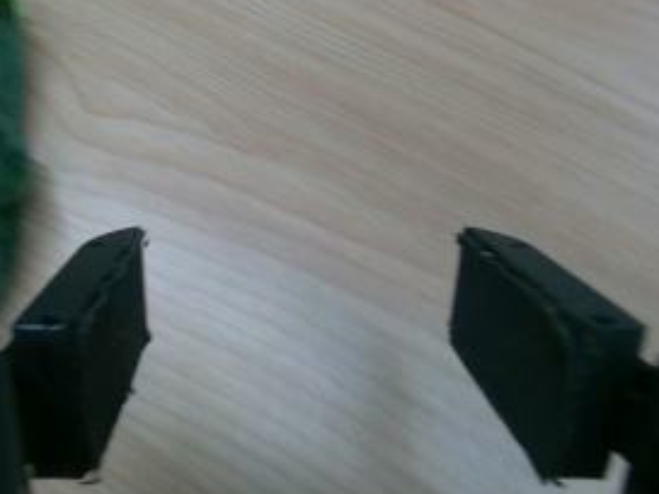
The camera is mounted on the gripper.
- Give me the depth of pixel (333,328).
- 14.6 cm
- Give me the depth of pixel (461,168).
- 17.0 cm
- Give me the depth of pixel (410,299).
- 15.2 cm
- Give me the depth of pixel (100,211).
- 15.3 cm
- Give me the depth of pixel (8,185).
- 14.5 cm
- Give me the depth of pixel (347,37).
- 18.7 cm
- Tell me how far into the scene pixel (415,236) sits, measured from the camera.
- 15.9 cm
